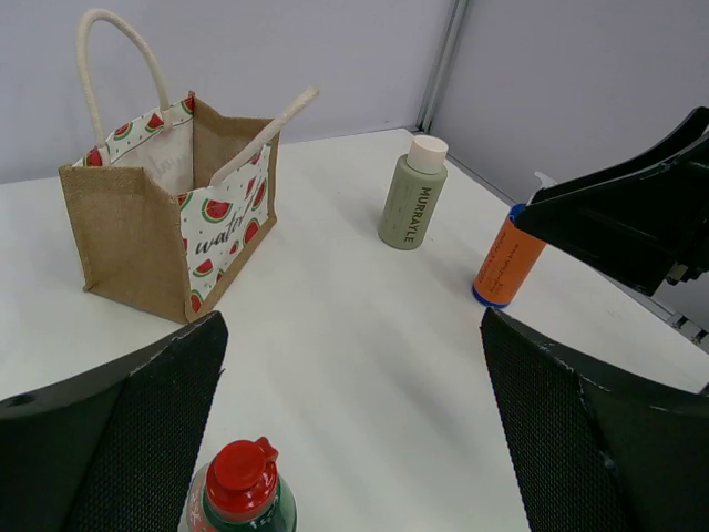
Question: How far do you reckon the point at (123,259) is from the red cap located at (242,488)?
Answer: 0.34 m.

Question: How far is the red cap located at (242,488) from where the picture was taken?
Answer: 0.17 m.

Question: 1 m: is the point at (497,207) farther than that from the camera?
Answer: No.

